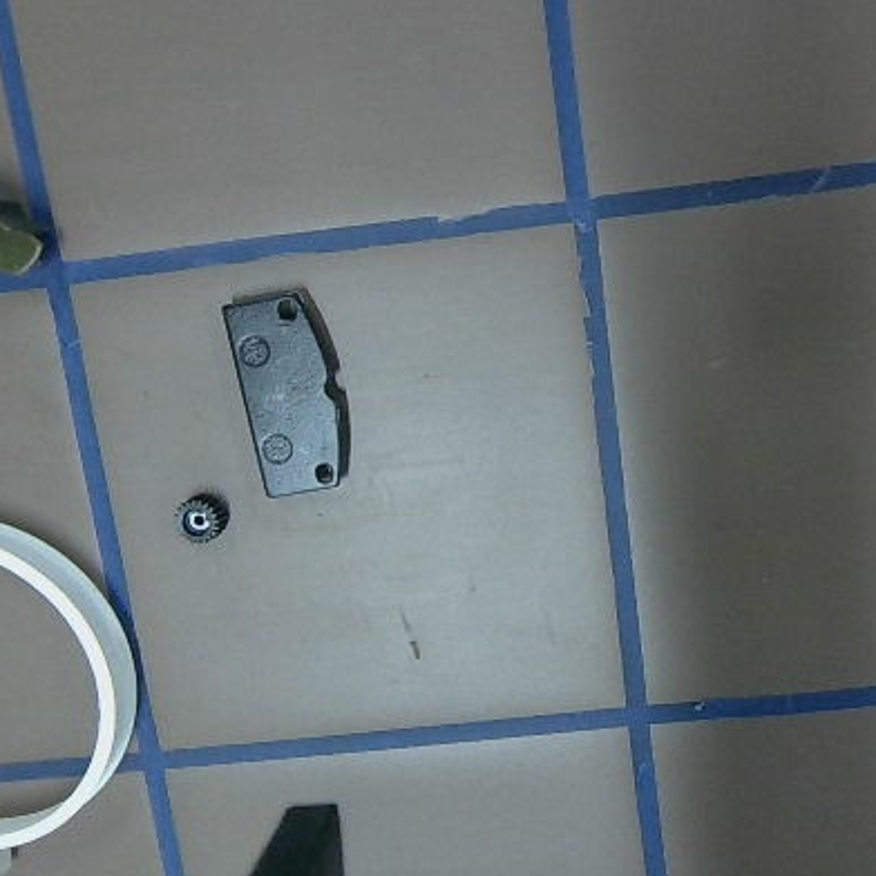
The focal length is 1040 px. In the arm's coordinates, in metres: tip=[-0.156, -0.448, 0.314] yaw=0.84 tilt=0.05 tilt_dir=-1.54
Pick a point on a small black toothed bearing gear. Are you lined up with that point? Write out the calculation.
Small black toothed bearing gear: pixel (200, 512)
Going straight down, the gripper lands at: (628, 471)
Gap right in the picture ~ -0.198 m
Gap up in the picture ~ -0.015 m
Picture right, in the arm's axes = (cos(yaw), sin(yaw)) = (cos(0.84), sin(0.84)) = (0.667, 0.745)
Picture up, in the arm's axes = (-sin(yaw), cos(yaw)) = (-0.745, 0.667)
Move = gap right * picture right + gap up * picture up = -0.198 * (0.667, 0.745) + (-0.015) * (-0.745, 0.667) = (-0.121, -0.158) m
Goal = tip + move = (-0.156, -0.448) + (-0.121, -0.158) = (-0.277, -0.606) m
Distance to move = sqrt((-0.121)**2 + (-0.158)**2) = 0.199 m
Lined up (within 0.02 m)? 0.199 >= 0.02, so no
